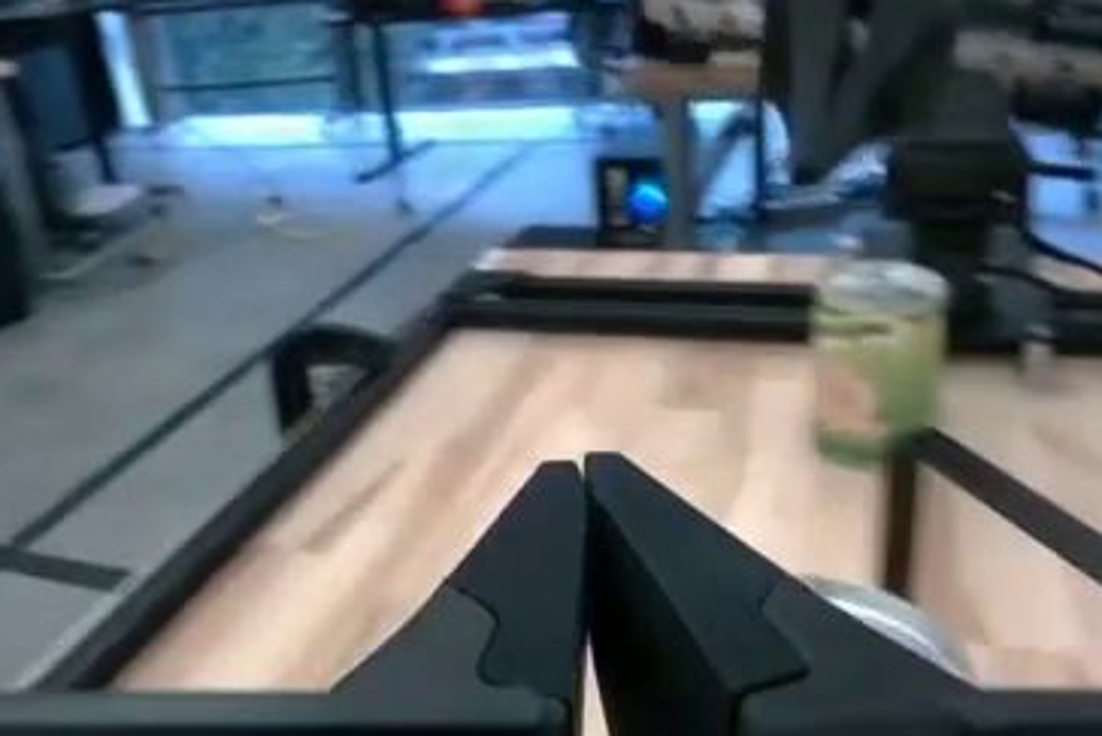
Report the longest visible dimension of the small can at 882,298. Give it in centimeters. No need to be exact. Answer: 11 centimeters
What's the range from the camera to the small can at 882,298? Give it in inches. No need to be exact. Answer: 21 inches
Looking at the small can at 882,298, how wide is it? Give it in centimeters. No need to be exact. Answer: 7 centimeters
